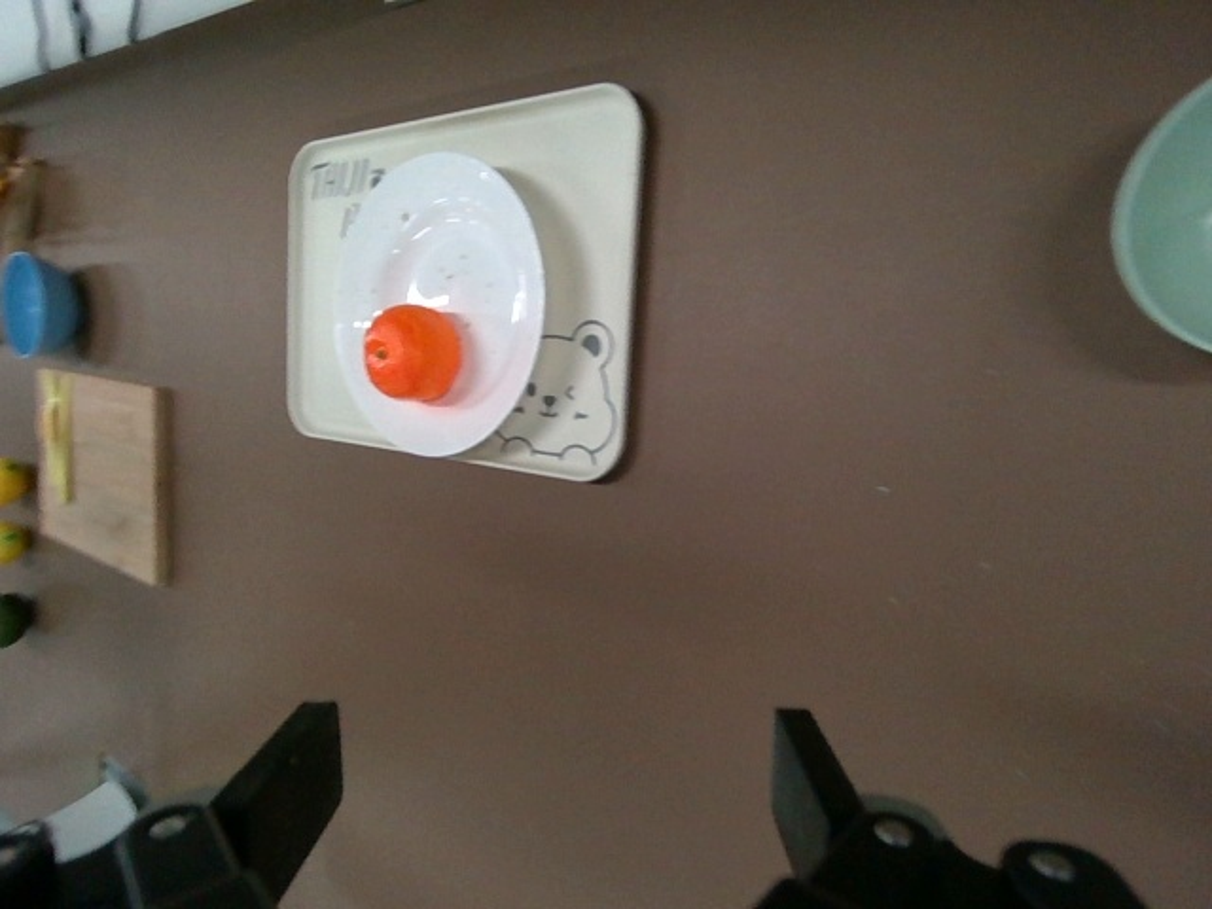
Prompt: Would the orange @ (x=415, y=353) be in the half of this photo touching the neighbouring image if the neighbour went on the left?
Response: Yes.

Prompt: If the gripper is at the image centre, which way, left or right, must it move in the image to get away from the orange @ (x=415, y=353)?
Response: Right.

